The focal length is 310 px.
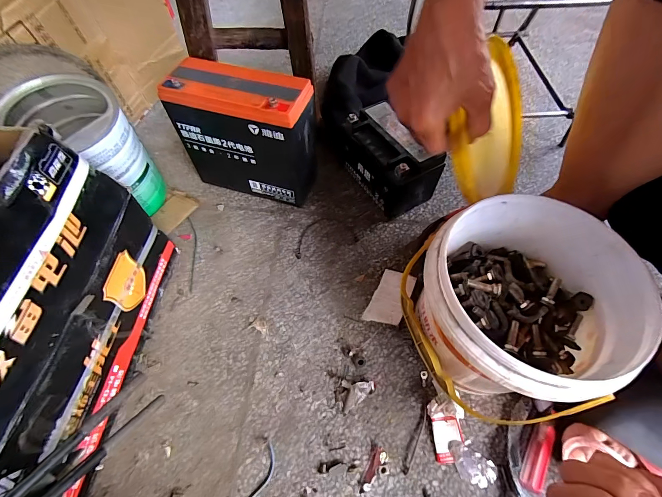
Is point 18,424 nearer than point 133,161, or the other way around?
point 18,424

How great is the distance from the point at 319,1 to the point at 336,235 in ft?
2.576

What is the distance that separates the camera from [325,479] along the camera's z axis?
1.059 ft

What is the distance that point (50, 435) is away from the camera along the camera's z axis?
0.883ft

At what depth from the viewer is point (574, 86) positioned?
2.152ft

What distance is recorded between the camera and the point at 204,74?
40.0 centimetres

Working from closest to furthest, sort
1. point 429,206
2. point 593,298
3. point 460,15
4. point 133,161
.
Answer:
point 460,15
point 593,298
point 133,161
point 429,206

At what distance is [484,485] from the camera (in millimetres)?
314

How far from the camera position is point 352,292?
0.428 m

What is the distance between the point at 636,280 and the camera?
25.8 centimetres

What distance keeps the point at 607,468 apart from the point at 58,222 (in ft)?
1.488

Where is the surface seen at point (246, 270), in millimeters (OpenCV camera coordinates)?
(-120, 32, 445)

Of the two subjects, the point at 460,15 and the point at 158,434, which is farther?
the point at 158,434

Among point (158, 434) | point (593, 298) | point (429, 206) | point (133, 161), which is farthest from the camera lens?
point (429, 206)

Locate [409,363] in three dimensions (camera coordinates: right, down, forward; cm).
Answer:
(9.5, 13.9, 37.9)

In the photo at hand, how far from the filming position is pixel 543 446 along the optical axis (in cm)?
31.5

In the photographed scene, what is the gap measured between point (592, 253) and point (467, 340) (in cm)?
16.4

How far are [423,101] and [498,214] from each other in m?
0.140

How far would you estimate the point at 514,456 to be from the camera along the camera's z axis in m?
0.322

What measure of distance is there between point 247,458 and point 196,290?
215 mm

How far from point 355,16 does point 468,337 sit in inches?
35.92

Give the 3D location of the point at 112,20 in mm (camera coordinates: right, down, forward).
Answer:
(-308, -321, 443)

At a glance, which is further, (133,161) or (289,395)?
(133,161)
